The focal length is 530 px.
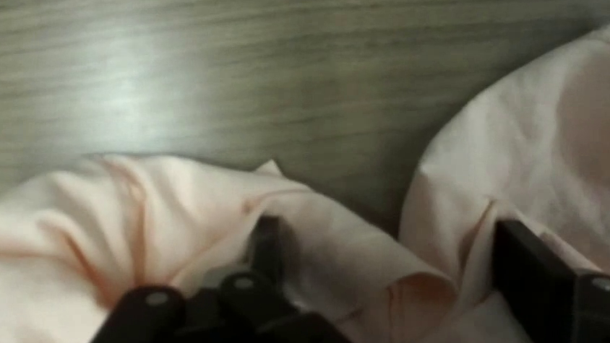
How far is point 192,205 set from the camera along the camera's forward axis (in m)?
0.16

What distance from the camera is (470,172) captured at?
16.4 centimetres

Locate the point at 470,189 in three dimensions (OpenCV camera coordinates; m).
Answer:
(0.051, 0.006, 0.163)

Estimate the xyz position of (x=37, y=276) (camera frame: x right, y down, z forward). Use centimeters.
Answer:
(-7.1, 2.8, 13.8)

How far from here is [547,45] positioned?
181 mm

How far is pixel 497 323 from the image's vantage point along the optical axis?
0.15 metres

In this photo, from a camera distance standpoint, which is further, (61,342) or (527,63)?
(527,63)

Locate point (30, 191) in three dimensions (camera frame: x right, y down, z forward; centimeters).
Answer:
(-8.0, 0.6, 15.2)

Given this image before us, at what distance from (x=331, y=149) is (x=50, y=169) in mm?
93

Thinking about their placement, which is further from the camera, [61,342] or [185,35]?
[185,35]

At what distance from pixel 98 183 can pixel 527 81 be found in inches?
5.36

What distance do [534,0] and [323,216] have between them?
0.338ft

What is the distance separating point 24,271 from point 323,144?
0.10 meters

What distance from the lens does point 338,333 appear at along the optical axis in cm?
9.6

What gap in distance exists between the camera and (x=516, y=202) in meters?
0.17

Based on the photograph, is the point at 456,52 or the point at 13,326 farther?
the point at 456,52

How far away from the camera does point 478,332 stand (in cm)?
14.5

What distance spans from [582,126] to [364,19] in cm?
7.6

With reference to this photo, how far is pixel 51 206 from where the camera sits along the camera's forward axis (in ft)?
0.48

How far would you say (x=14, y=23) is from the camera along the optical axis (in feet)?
0.56

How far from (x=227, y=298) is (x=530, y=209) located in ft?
0.34
